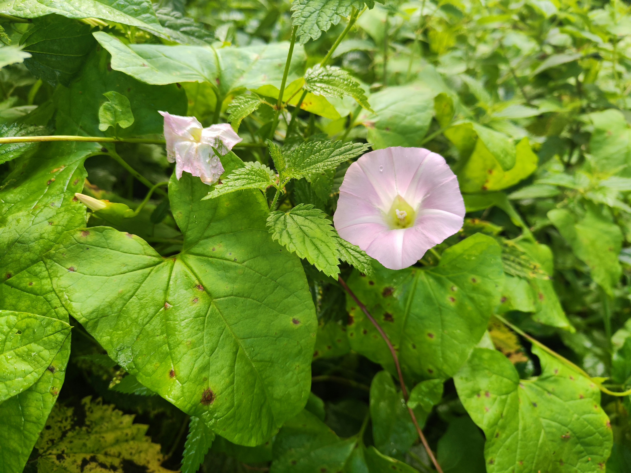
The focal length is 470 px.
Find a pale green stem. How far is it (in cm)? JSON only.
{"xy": [148, 197], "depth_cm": 20.6}
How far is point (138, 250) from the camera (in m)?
0.186
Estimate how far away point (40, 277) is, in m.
0.179
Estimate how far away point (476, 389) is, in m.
0.226
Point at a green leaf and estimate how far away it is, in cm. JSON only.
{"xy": [199, 311], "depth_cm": 17.8}
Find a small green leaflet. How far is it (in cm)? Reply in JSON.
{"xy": [320, 157], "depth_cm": 18.6}
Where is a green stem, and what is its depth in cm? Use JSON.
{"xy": [283, 84], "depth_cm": 20.5}
